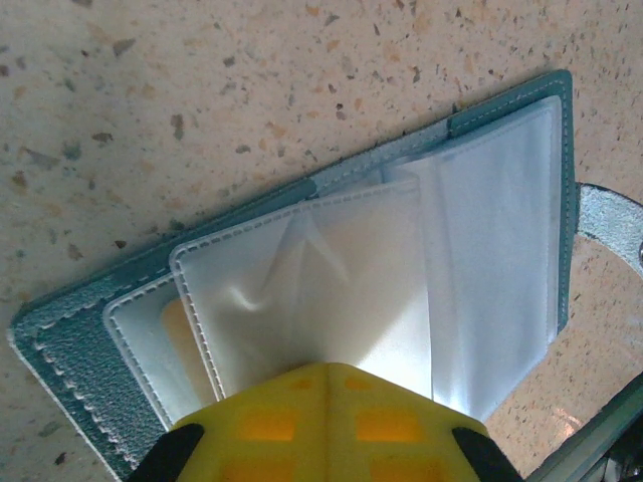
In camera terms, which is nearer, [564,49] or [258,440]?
[258,440]

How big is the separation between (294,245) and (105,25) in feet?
0.166

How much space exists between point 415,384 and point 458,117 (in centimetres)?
7.7

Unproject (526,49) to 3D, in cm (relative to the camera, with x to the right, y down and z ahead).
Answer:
(6.2, -5.7, 11.6)

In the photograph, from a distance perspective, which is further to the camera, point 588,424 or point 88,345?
point 588,424

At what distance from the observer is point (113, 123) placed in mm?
63

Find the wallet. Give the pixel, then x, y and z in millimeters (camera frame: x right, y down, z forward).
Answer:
(60, 341), at (-44, 17, 65)

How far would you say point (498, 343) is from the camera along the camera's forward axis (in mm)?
138

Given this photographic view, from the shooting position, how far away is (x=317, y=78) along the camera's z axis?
0.267 ft

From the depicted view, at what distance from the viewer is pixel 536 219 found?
134mm

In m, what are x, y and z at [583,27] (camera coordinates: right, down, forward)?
(0.087, -0.071, 0.129)

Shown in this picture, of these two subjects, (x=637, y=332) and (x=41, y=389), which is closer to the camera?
(x=41, y=389)

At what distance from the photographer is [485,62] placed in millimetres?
108

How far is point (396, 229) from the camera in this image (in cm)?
9.9

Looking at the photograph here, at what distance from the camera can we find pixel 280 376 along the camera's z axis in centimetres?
8.3

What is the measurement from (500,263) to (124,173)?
11.2 cm

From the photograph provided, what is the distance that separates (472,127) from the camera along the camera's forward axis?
10.9 centimetres

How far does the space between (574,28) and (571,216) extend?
0.066 metres
